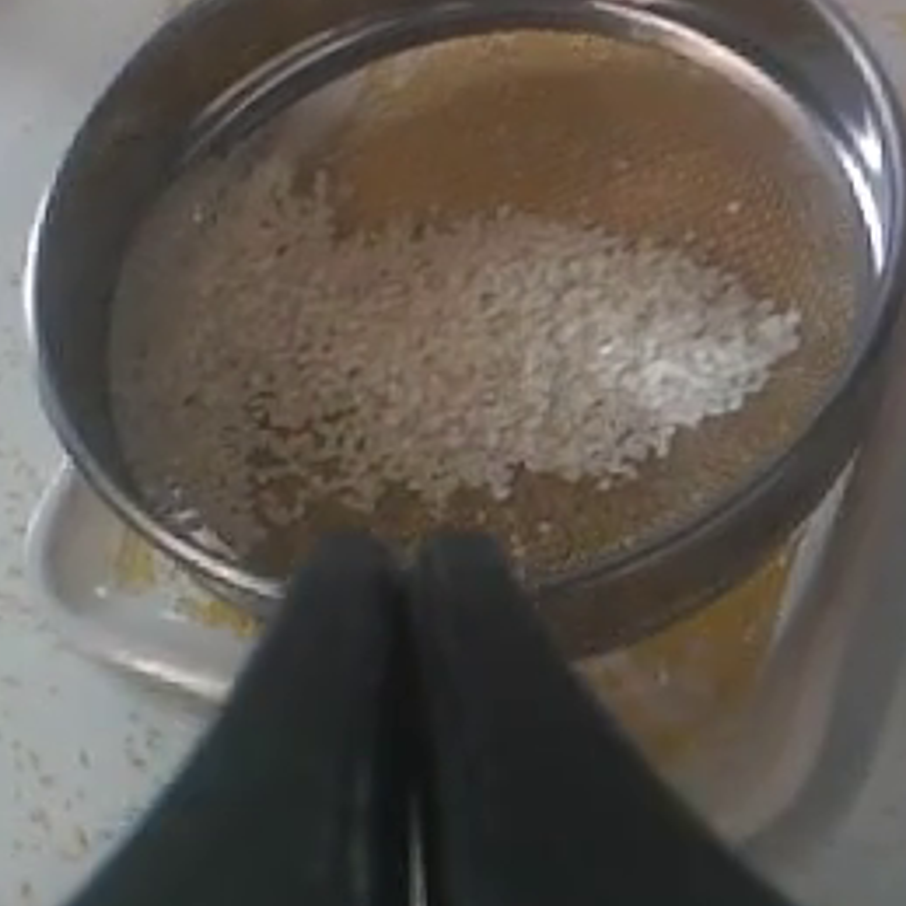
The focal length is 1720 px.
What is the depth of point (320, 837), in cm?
7.9
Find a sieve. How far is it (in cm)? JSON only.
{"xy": [554, 54], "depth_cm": 46.7}
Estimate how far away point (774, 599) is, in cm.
36.9
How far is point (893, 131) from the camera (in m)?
0.381
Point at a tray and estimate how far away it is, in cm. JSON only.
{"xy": [732, 697], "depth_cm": 36.0}
